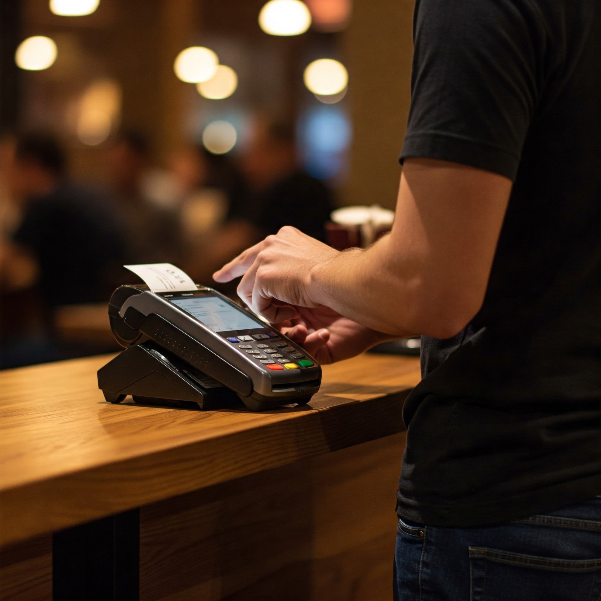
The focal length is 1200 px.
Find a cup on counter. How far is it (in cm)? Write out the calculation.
Location: (357, 226)
Edges: (326, 234), (393, 216)
Size in the image = sqrt((393 - 326)^2 + (234 - 216)^2) = 69 px
Physical size ≈ 8.1 cm
Depth = focal length * physical size / size in the image = 1200 * 8.1 / 69 = 140.9 cm
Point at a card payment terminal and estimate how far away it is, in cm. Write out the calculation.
Location: (201, 353)
Edges: (114, 333), (320, 377)
Size in the image = sqrt((320 - 114)^2 + (377 - 333)^2) = 211 px
Physical size ≈ 16.6 cm
Depth = focal length * physical size / size in the image = 1200 * 16.6 / 211 = 94.4 cm
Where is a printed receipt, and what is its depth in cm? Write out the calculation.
Location: (163, 277)
Edges: (123, 266), (195, 285)
Size in the image = sqrt((195 - 123)^2 + (285 - 266)^2) = 74 px
Physical size ≈ 6.2 cm
Depth = focal length * physical size / size in the image = 1200 * 6.2 / 74 = 100.5 cm
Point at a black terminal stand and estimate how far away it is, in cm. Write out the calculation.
Location: (161, 380)
Edges: (100, 368), (240, 399)
Size in the image = sqrt((240 - 100)^2 + (399 - 368)^2) = 143 px
Physical size ≈ 11.3 cm
Depth = focal length * physical size / size in the image = 1200 * 11.3 / 143 = 94.8 cm
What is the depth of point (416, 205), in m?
0.79
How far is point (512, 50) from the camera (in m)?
0.77
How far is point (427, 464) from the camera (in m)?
0.85
